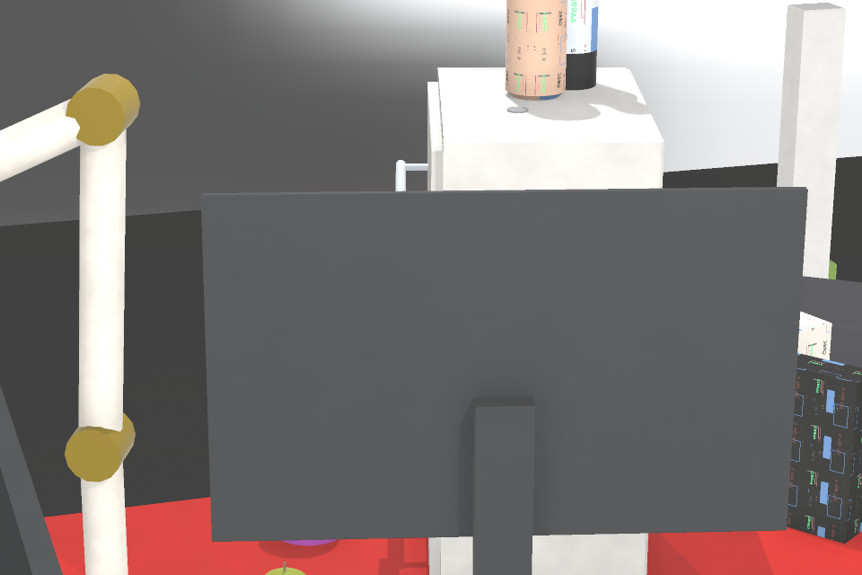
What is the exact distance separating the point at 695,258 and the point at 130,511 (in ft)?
2.609

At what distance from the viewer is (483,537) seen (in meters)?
1.987

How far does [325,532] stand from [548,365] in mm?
270

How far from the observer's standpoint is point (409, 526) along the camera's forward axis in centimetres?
200.8

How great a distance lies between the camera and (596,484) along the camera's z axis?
6.578 feet

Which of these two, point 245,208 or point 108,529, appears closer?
point 245,208

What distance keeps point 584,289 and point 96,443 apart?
1.640 ft

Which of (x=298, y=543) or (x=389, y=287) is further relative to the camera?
(x=298, y=543)

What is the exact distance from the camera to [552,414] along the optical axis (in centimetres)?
197.9

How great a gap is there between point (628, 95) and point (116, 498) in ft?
2.248

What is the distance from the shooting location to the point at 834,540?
7.622 ft

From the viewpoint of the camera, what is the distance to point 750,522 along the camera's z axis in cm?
202.7

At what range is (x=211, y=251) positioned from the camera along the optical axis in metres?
1.910

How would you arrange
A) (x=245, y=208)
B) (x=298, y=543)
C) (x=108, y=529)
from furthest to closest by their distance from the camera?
(x=298, y=543) > (x=108, y=529) > (x=245, y=208)

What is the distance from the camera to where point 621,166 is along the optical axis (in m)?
2.043

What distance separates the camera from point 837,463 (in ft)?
7.533

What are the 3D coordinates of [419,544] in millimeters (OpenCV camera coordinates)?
(-12, 284, 2312)

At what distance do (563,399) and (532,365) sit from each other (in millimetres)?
46

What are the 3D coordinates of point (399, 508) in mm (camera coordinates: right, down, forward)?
(-31, 212, 2001)

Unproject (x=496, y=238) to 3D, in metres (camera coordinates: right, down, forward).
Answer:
(0.061, -0.045, 1.921)

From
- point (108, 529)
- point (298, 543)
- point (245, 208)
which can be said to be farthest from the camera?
point (298, 543)

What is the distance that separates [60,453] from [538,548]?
9.640ft
